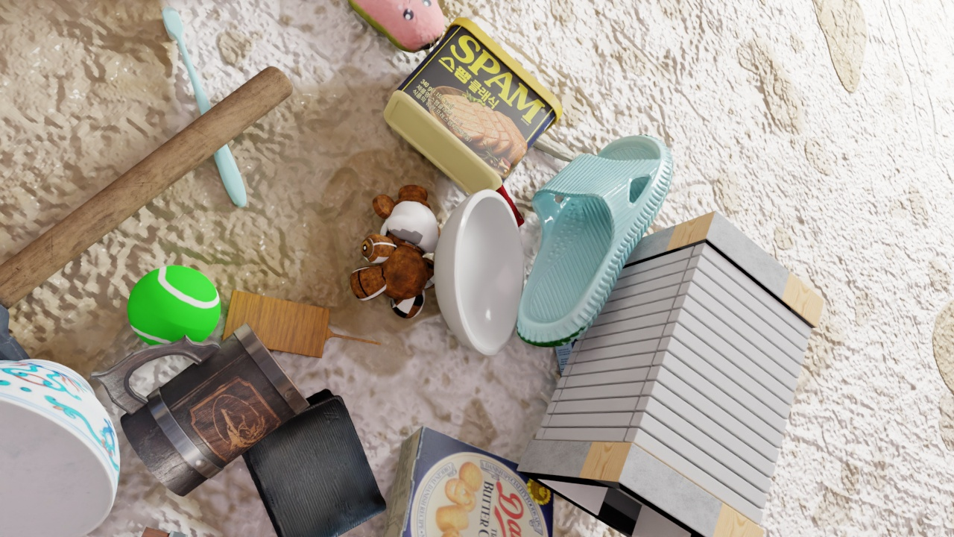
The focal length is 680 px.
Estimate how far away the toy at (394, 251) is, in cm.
61.9
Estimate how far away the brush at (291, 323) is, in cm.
58.4
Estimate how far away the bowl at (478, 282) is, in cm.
62.6
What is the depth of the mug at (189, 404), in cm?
50.2
